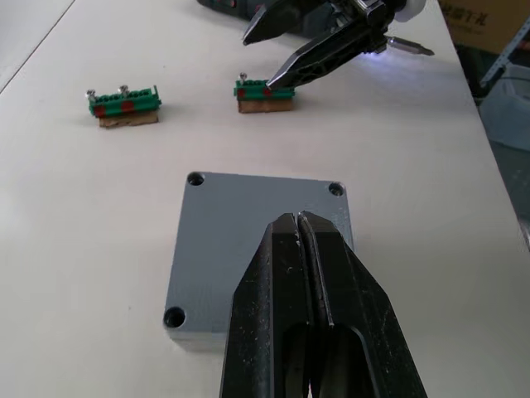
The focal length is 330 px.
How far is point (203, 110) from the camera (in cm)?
25.5
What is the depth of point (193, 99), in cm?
26.1
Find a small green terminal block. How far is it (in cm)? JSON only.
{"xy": [126, 108], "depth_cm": 23.4}
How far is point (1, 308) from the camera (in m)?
0.165
